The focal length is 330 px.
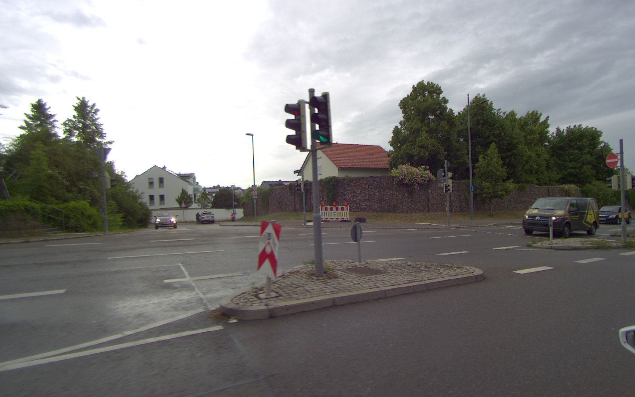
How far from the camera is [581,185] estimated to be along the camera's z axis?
42667 millimetres

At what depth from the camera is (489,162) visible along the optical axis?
3006cm

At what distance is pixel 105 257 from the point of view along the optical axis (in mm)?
8446

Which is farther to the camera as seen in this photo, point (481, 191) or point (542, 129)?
point (542, 129)

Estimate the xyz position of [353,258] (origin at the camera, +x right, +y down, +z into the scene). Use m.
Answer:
(0.84, 1.37, 8.09)

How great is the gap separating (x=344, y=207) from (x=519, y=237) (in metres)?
11.3

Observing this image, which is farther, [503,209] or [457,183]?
[503,209]

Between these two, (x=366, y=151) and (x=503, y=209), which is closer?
(x=503, y=209)

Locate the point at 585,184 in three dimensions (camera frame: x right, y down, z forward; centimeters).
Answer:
(3524, -212, 4325)

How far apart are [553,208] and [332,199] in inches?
598

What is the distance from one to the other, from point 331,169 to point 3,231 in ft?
104

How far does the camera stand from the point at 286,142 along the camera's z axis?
19.7 ft

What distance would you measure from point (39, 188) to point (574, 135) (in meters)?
61.6

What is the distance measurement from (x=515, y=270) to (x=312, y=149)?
17.2 ft

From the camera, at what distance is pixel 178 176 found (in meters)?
59.1

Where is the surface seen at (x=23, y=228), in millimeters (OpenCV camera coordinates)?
(-12052, 1085, 13237)

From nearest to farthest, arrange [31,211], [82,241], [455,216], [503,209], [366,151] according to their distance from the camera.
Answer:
[82,241]
[31,211]
[455,216]
[503,209]
[366,151]

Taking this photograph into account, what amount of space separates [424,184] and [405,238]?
15.8 m

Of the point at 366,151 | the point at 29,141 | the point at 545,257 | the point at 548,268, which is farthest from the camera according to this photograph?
the point at 366,151

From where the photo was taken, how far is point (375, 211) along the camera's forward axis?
25.2 metres

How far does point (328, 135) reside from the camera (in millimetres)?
5464

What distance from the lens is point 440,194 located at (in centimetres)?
2908

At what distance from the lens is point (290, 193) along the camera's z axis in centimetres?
3359
